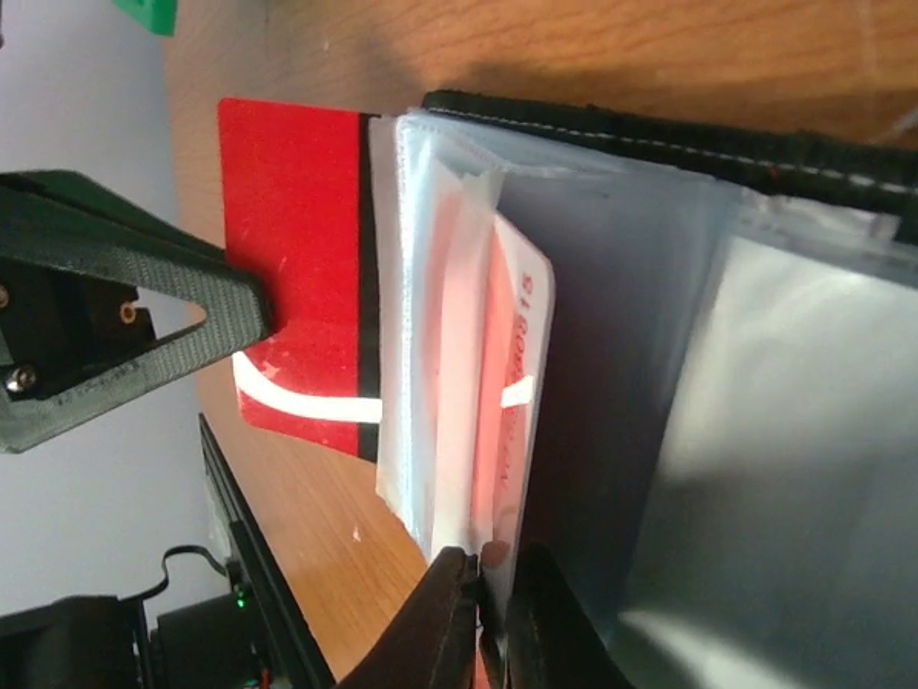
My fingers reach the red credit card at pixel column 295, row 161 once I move 1.8 inches to the left, 2.0 inches up and 2.7 inches forward.
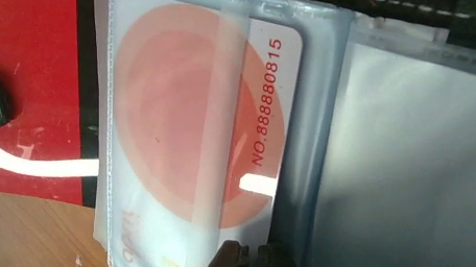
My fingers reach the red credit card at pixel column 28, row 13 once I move 2.7 inches to the left, 1.7 inches up and 2.1 inches forward.
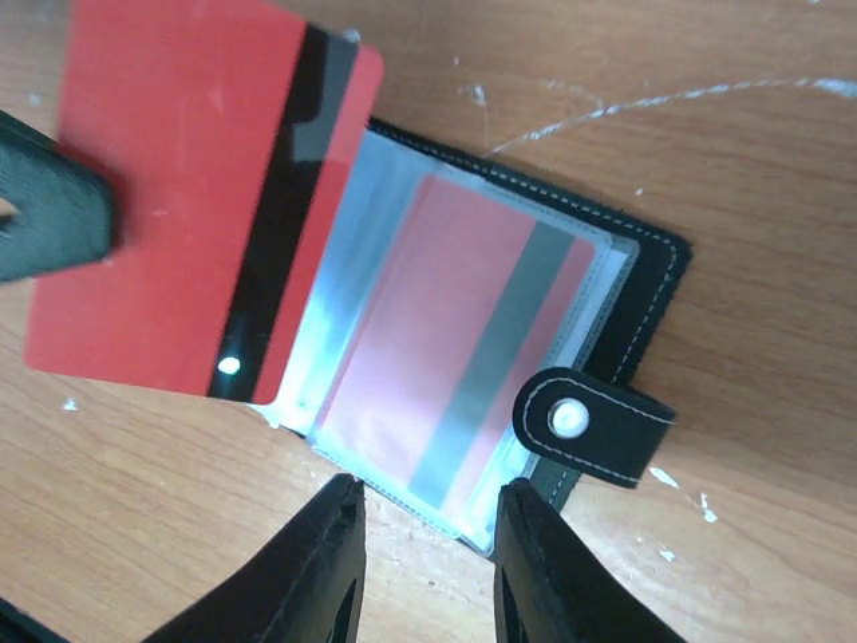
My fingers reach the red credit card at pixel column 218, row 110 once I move 1.7 inches to the left, 2.5 inches up and 1.5 inches forward.
